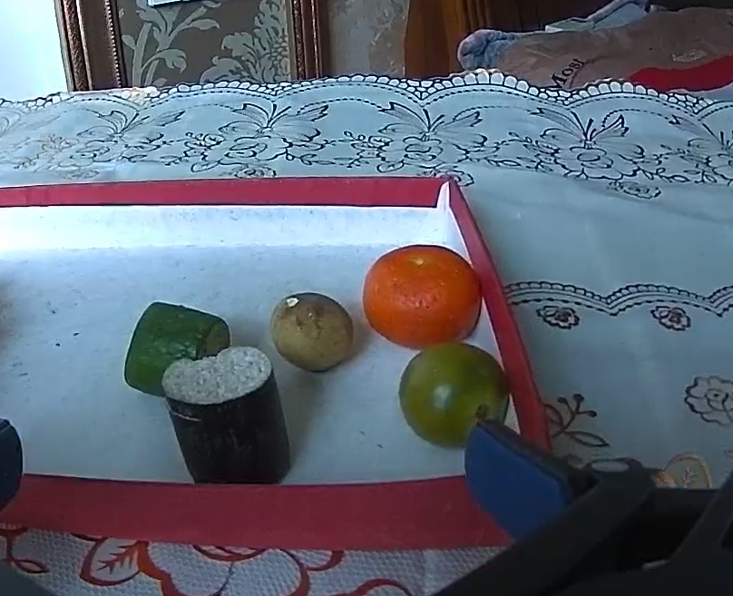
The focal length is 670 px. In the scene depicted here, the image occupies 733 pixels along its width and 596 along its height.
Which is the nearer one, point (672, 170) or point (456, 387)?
point (456, 387)

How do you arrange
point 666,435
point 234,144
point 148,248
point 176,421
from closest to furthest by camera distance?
point 176,421 → point 666,435 → point 148,248 → point 234,144

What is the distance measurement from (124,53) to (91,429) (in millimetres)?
757

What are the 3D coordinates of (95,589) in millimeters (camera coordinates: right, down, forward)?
(-71, 82, 163)

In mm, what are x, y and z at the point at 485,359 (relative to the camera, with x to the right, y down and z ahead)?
(37, 19, 207)

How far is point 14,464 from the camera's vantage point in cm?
10.8

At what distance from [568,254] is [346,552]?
0.198 m

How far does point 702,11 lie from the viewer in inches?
58.46

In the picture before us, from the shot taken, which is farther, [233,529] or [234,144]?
[234,144]

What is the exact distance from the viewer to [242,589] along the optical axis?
0.168 m

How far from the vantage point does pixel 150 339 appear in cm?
21.4

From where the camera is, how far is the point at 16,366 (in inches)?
9.56

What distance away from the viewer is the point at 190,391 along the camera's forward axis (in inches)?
7.35

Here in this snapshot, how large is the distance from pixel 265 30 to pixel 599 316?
2.736 ft

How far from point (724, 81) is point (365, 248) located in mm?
1186

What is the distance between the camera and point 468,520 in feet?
0.555

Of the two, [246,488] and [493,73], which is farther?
[493,73]

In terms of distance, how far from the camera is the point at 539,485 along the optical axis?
102 millimetres

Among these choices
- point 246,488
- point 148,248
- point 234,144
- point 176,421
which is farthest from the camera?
point 234,144

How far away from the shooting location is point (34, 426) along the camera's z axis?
0.215m

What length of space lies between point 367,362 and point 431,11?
3.358 ft

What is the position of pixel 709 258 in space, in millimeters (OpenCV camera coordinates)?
(179, -17, 319)

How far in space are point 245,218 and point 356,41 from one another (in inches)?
36.00
